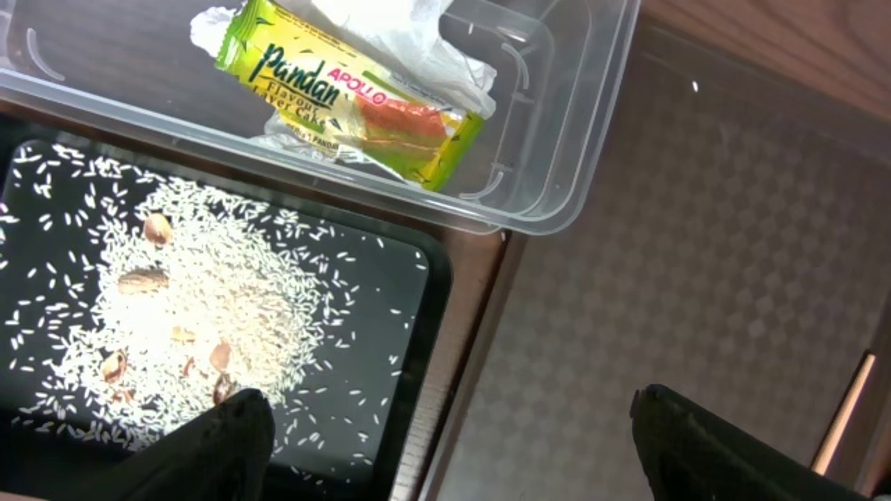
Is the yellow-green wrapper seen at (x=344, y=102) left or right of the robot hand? Left
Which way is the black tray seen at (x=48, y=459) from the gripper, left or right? Left
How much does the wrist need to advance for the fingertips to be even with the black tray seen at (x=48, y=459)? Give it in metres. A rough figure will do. 0.11 metres
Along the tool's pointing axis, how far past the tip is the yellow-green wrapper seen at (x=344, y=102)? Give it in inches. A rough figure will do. 7 inches
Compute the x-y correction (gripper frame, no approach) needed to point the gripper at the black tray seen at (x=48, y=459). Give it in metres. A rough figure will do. Left 0.24 metres; down 0.16 metres
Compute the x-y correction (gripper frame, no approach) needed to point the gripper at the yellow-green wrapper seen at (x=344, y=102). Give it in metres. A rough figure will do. Left 0.06 metres; up 0.04 metres
